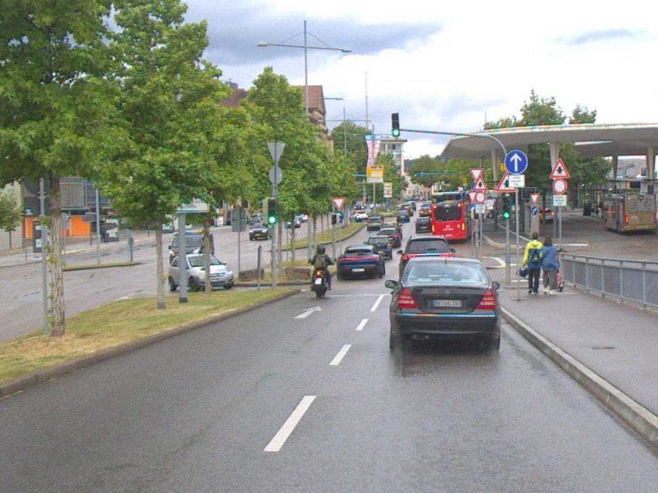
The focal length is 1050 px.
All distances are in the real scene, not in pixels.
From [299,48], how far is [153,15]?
36.9 meters

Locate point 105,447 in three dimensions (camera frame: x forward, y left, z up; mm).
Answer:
(8350, 1713, -1486)

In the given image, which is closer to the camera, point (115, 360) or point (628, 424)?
point (628, 424)

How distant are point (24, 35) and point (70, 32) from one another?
2.04 ft

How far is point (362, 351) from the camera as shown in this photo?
1581cm

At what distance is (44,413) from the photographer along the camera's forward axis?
990cm

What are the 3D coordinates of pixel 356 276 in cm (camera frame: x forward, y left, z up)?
(4483, -117, -124)

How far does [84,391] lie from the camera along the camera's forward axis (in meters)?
11.4

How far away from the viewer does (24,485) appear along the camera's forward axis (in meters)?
6.92

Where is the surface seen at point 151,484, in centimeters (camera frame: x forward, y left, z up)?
(692, 113, -147)

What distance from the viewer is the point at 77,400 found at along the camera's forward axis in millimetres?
10926

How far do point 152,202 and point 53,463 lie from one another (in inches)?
718

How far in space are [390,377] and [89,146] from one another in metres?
5.57

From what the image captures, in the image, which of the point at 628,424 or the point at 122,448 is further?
the point at 628,424

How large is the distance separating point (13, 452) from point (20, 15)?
8887 mm

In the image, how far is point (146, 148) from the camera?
2570 cm

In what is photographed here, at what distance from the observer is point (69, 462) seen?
304 inches

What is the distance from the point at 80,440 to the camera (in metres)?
8.54

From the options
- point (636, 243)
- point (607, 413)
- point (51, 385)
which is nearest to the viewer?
point (607, 413)

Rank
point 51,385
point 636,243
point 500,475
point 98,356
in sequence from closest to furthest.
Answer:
point 500,475, point 51,385, point 98,356, point 636,243

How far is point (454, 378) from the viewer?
41.0 feet

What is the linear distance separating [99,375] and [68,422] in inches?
133
